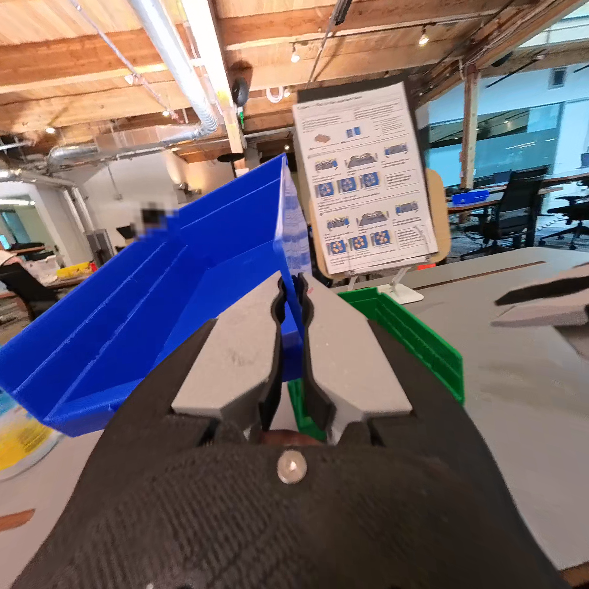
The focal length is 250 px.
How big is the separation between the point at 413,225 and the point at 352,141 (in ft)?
0.850

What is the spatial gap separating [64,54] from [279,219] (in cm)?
503.2

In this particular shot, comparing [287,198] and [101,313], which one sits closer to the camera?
[287,198]

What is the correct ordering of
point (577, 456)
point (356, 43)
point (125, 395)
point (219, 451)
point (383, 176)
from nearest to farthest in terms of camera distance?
point (219, 451) < point (125, 395) < point (577, 456) < point (383, 176) < point (356, 43)

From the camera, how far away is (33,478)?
0.361 metres

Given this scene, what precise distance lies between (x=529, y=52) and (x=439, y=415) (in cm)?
817.9

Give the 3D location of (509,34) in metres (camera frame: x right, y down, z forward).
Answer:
(3.454, -4.178, 3.971)

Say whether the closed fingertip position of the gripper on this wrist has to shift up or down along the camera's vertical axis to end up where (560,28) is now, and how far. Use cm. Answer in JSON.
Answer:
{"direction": "up", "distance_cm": 460.0}

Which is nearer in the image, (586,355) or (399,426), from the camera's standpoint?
(399,426)

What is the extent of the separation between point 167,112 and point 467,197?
17.447 feet

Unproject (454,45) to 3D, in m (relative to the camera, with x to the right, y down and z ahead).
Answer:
(2.980, -4.623, 4.595)

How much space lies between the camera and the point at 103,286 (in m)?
0.242

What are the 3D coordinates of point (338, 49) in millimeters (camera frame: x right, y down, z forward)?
(767, -4267, 4305)

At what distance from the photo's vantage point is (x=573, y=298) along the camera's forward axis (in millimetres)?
195

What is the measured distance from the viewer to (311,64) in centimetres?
438.9

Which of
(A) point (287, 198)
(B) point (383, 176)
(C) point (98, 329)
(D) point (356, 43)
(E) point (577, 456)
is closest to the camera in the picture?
(A) point (287, 198)

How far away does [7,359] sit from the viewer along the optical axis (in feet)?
0.542

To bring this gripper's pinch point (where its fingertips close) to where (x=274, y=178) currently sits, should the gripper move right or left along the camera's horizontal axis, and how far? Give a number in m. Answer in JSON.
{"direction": "left", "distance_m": 0.027}

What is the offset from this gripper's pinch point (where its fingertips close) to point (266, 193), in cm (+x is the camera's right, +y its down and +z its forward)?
(-3.9, -12.8, 19.7)

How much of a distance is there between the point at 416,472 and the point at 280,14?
194.37 inches

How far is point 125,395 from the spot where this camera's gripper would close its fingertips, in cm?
13.6

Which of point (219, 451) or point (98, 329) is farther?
point (98, 329)

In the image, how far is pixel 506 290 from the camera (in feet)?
2.129

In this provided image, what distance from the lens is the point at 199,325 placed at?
276 millimetres

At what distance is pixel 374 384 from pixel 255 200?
0.335 meters

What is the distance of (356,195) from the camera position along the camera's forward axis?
2.026 ft

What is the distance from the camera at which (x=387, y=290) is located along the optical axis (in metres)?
0.779
